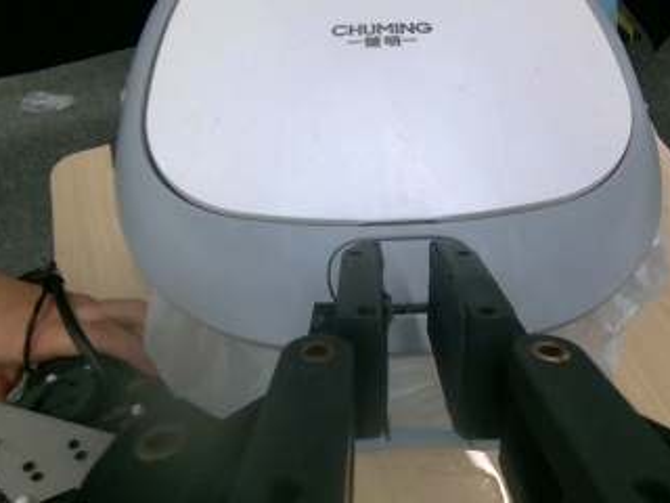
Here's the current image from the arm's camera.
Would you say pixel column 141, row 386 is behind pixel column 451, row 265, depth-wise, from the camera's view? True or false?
True
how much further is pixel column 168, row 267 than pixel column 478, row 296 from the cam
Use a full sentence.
Along the optical axis, pixel column 168, row 267 is offset behind pixel column 478, row 296 by 5.9 centimetres.
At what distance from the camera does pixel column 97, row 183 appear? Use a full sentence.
Measured from the camera, pixel column 97, row 183 is 46.8 centimetres away.
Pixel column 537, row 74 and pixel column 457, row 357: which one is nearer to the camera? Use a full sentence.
Between pixel column 457, row 357 and pixel column 537, row 74, the nearer to the camera turns out to be pixel column 457, row 357.
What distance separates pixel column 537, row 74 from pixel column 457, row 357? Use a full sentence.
In the real scene, pixel column 537, row 74 and pixel column 457, row 357 are separated by 11.5 centimetres, point to point.
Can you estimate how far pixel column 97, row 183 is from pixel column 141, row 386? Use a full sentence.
The direct distance between pixel column 141, row 386 and pixel column 97, row 183 works out to 27.2 centimetres.
